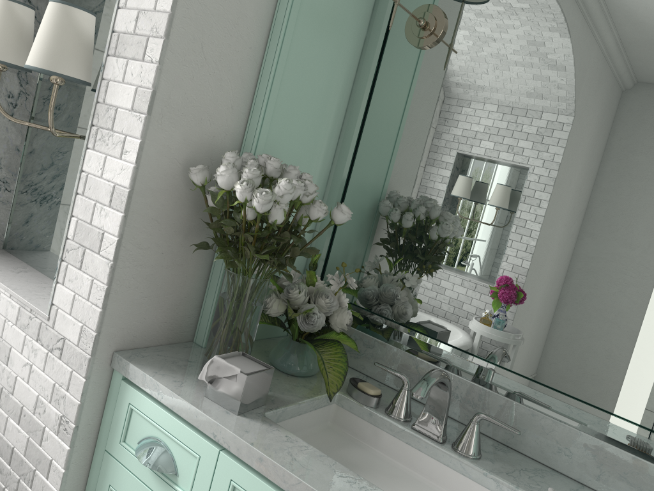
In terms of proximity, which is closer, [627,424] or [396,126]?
[627,424]

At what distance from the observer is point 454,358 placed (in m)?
1.76

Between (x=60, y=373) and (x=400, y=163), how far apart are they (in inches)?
48.7

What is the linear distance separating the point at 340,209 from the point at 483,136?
0.55 meters

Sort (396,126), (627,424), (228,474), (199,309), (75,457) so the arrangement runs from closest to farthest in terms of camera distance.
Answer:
1. (228,474)
2. (627,424)
3. (75,457)
4. (199,309)
5. (396,126)

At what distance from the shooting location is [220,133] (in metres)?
1.69

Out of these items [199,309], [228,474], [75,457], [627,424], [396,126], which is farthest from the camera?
[396,126]

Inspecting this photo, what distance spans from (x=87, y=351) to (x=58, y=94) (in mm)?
1019

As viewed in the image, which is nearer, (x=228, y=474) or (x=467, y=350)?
(x=228, y=474)

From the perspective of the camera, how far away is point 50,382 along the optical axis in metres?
1.63

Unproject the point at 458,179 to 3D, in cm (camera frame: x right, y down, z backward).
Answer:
(42, -13, -182)

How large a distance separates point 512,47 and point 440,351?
974 mm

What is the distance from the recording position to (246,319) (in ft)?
5.15

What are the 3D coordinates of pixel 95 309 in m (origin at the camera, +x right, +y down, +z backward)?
(-0.63, 0.24, -1.54)

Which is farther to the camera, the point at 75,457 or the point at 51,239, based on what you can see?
the point at 51,239

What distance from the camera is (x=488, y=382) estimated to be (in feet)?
5.57

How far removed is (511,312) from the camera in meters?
1.69

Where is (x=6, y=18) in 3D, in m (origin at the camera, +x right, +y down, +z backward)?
(-1.01, -0.64, -1.79)

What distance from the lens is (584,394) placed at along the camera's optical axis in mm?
1563

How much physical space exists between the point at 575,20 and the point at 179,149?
1.20m

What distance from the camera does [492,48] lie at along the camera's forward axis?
1.78m

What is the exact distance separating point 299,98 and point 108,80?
1.92 feet

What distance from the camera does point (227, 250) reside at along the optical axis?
1524mm
